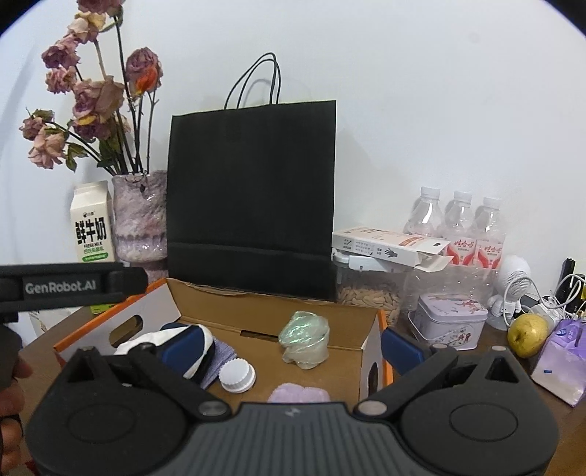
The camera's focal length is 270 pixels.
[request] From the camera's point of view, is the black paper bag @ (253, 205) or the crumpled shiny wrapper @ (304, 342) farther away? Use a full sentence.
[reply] When the crumpled shiny wrapper @ (304, 342) and the black paper bag @ (253, 205) are compared by camera distance, the farther is the black paper bag.
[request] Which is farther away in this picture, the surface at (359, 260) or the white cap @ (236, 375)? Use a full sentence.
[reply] From the camera's viewpoint, the farther of the surface at (359, 260) and the white cap @ (236, 375) is the surface at (359, 260).
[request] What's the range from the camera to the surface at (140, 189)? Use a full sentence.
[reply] The surface at (140, 189) appears at a camera distance of 358 millimeters.
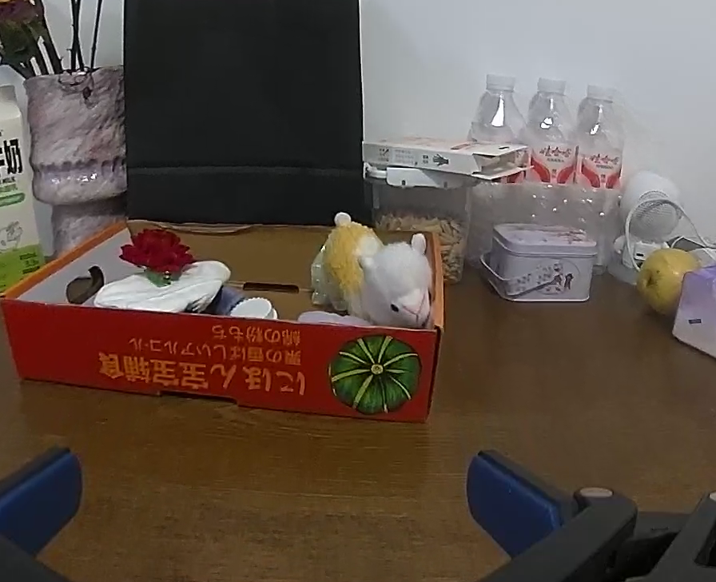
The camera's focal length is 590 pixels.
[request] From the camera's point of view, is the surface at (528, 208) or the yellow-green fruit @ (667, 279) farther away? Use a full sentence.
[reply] When the yellow-green fruit @ (667, 279) and the surface at (528, 208) are compared by camera distance, the farther is the surface at (528, 208).
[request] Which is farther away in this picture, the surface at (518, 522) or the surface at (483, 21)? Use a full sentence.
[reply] From the camera's viewpoint, the farther of the surface at (518, 522) and the surface at (483, 21) is the surface at (483, 21).
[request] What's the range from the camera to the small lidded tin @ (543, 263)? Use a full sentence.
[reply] The small lidded tin @ (543, 263) appears at a camera distance of 586 millimeters.
